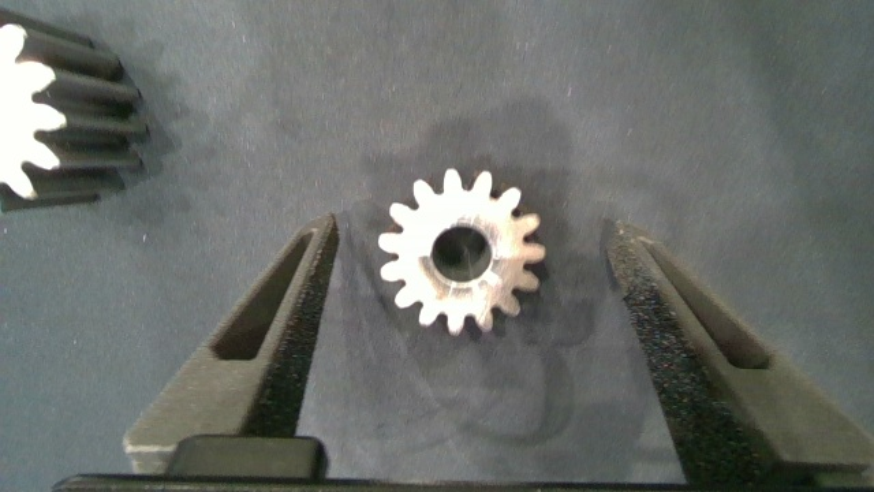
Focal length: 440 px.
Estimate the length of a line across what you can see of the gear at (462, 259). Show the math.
True size ≈ 3.7 cm
Endpoints: (455, 169), (467, 316)
Size in the image = √((467 − 455)² + (316 − 169)²) = 147 px
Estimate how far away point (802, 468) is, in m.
0.061
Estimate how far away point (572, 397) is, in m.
0.142
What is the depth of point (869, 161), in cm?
12.8
